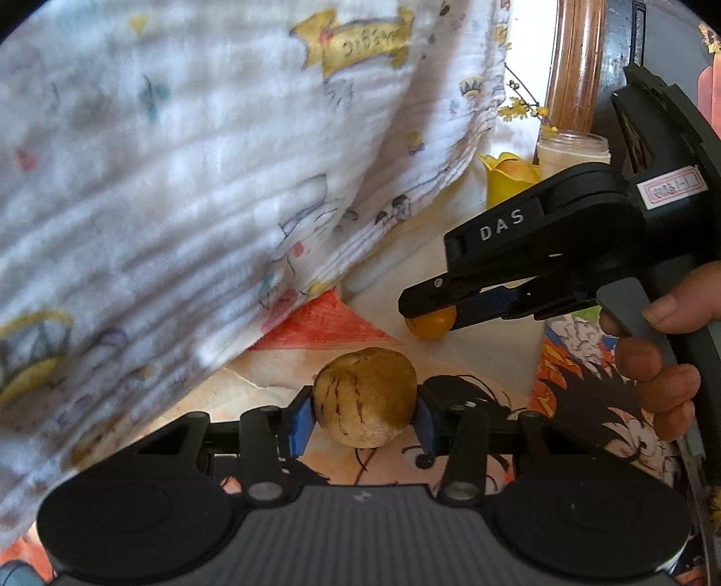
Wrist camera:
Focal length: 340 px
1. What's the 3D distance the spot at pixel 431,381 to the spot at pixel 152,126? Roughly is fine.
19 cm
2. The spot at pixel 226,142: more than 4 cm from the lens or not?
Yes
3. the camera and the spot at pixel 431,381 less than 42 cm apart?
Yes
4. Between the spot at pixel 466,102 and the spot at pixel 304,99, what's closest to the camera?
The spot at pixel 304,99
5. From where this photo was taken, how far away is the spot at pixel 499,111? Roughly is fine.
29 cm
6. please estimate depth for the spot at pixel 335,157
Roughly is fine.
11 cm
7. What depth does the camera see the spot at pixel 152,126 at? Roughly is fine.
5 cm
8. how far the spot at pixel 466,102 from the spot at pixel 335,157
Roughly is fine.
17 cm
